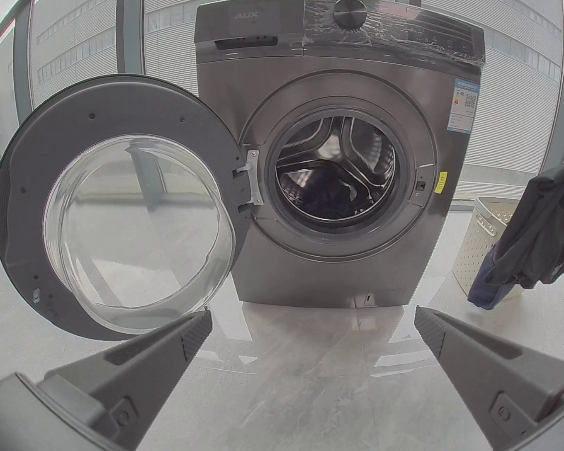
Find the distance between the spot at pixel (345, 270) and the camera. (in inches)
approx. 23.1 inches
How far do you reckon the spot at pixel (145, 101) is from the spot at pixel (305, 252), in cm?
approx. 47.7 centimetres
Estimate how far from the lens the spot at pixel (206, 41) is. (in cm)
approx. 30.8 centimetres
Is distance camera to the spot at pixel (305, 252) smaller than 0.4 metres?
no
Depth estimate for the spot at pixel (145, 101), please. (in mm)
approx. 242 millimetres
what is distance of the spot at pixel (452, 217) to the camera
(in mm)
approx. 1127 millimetres
